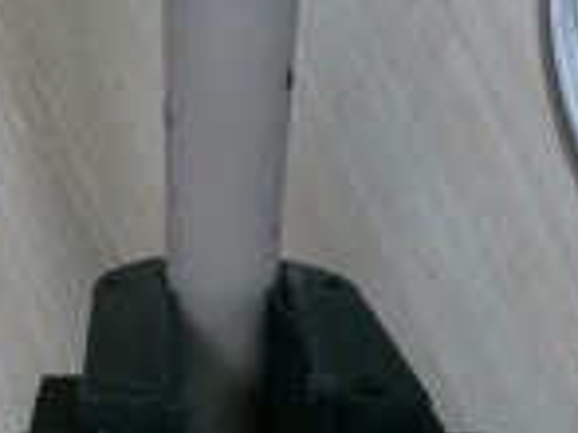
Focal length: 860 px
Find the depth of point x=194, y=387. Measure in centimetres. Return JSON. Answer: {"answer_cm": 9.0}
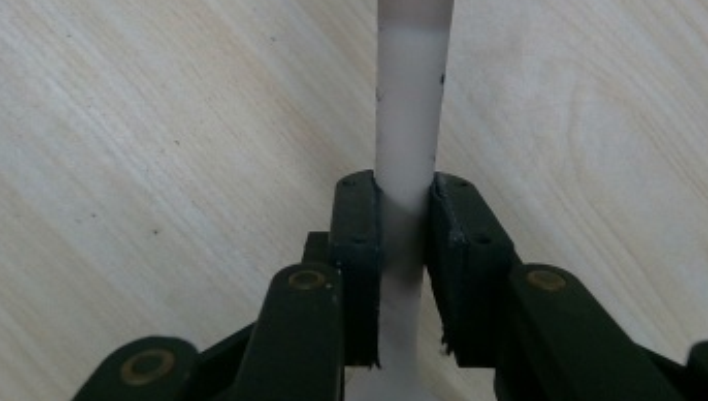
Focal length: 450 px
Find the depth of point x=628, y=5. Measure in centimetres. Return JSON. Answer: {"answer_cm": 13.8}
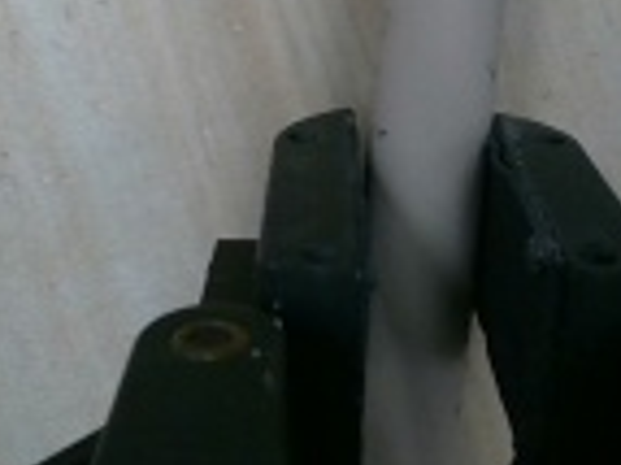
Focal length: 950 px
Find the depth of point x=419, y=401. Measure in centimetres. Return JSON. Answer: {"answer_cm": 9.0}
